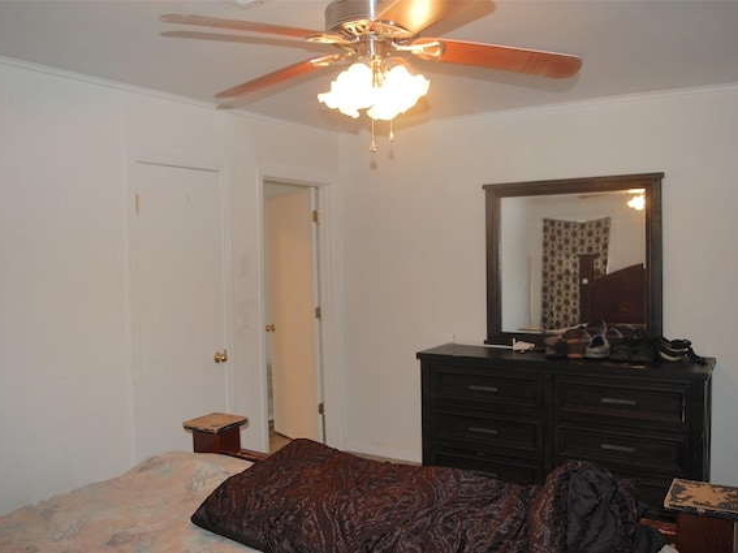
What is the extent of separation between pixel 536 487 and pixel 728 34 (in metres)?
2.12

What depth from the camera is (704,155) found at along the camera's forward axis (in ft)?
11.9

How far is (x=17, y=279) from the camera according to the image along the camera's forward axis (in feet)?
9.59

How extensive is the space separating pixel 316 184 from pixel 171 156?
1.30 m

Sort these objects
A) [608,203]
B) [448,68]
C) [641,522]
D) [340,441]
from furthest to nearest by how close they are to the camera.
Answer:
1. [340,441]
2. [608,203]
3. [448,68]
4. [641,522]

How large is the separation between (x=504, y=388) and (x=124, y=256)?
2.26m

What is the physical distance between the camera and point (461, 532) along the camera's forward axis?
5.71 feet

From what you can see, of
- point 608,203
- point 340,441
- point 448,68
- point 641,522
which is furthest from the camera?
point 340,441

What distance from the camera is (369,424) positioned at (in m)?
4.84

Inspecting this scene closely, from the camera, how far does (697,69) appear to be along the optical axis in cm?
325

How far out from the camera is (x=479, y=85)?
3540mm

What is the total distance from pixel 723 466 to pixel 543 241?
166 cm

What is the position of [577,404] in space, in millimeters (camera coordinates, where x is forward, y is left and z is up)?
(3539, -1169, -716)

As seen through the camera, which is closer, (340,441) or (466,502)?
(466,502)

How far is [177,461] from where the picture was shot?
98.1 inches

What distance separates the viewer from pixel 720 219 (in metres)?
3.60

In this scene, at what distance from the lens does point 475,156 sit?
14.2ft

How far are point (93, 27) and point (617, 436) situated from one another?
10.5 ft

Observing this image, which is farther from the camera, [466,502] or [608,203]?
[608,203]

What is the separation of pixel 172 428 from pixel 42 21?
2.18 m

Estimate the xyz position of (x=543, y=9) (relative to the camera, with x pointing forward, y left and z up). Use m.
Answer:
(2.41, -0.67, 1.02)

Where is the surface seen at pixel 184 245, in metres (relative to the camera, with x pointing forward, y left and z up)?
(3.70, 1.07, 0.18)

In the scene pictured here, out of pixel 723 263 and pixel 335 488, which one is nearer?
pixel 335 488
